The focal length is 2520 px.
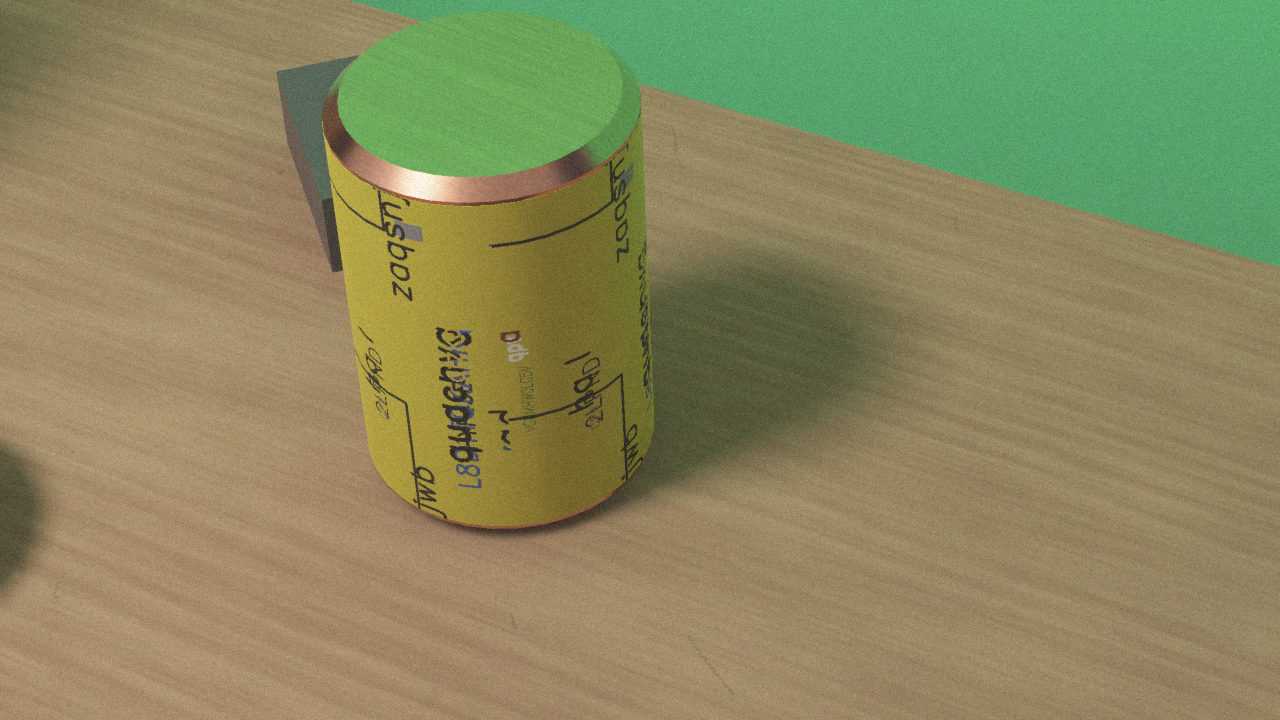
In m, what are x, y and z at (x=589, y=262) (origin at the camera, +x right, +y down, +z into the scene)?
(-0.012, -0.022, 0.580)

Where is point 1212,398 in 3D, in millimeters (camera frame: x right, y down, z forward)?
(149, 10, 657)

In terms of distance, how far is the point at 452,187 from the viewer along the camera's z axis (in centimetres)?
55.8

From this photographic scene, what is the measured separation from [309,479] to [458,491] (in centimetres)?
4.9

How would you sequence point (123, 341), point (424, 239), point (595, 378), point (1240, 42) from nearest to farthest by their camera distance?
1. point (424, 239)
2. point (595, 378)
3. point (123, 341)
4. point (1240, 42)

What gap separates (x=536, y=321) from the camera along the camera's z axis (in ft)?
1.910

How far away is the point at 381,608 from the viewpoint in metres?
0.611

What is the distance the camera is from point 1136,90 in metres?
0.798

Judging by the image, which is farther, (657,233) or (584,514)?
(657,233)

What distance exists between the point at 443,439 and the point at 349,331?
0.092m

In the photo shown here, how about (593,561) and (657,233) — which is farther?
(657,233)

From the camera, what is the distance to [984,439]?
0.648 meters

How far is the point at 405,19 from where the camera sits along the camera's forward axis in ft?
2.635

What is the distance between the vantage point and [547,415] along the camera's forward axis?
0.602 metres

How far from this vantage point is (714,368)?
67.3cm

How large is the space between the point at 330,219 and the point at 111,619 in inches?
5.48

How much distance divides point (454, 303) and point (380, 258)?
0.066 feet
